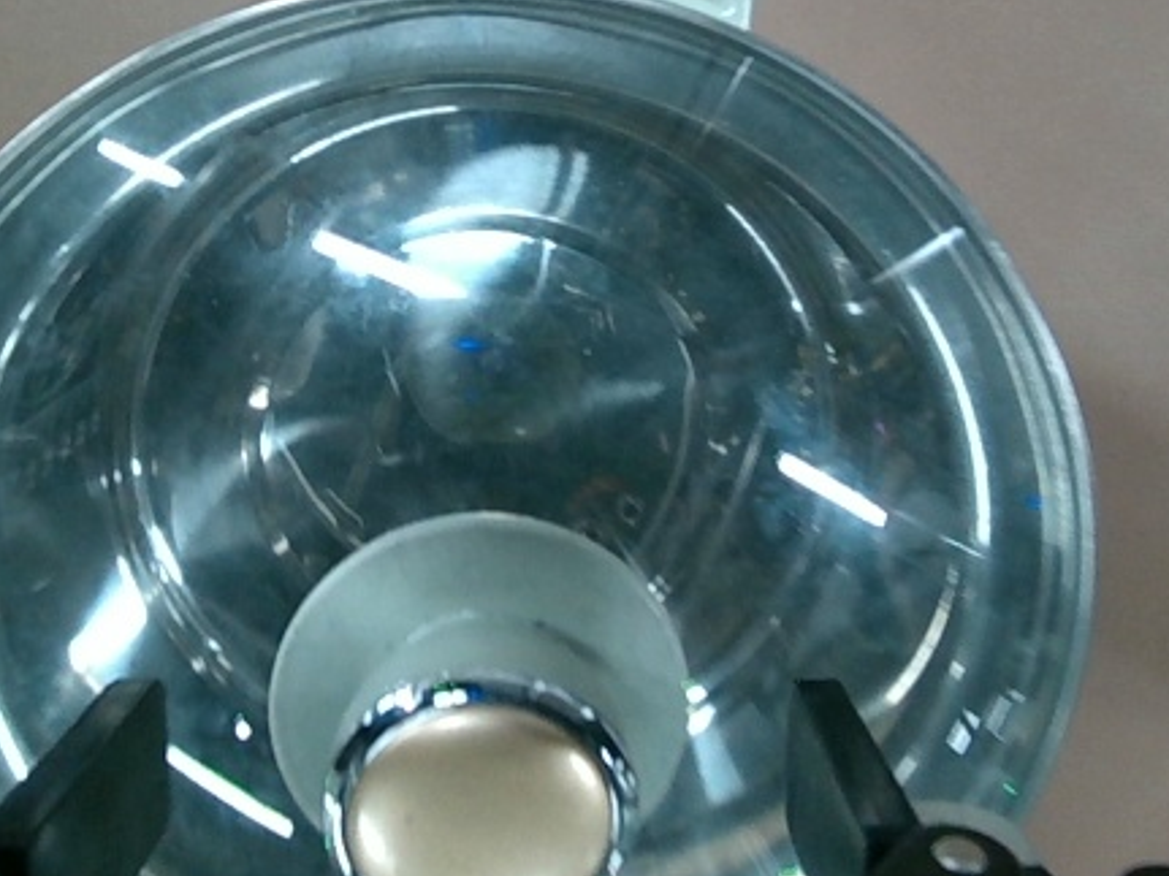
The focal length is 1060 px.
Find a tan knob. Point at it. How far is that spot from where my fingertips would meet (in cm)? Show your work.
Where the fingertips would meet: at (479, 702), depth ~ 16.4 cm
Tan knob: at (478, 801), depth ~ 14.6 cm
Ahead = object depth - fingertip depth = 14.6 - 16.4 = -1.8 cm
Right of the fingertips ~ 0.1 cm
Down from the fingertips ~ 0.7 cm
Straight-line distance = sqrt(ahead**2 + right**2 + down**2) = sqrt((-1.8)**2 + 0.1**2 + 0.7**2) = 1.9 cm
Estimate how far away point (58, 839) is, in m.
0.118
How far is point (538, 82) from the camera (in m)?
0.182
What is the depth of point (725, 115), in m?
0.182
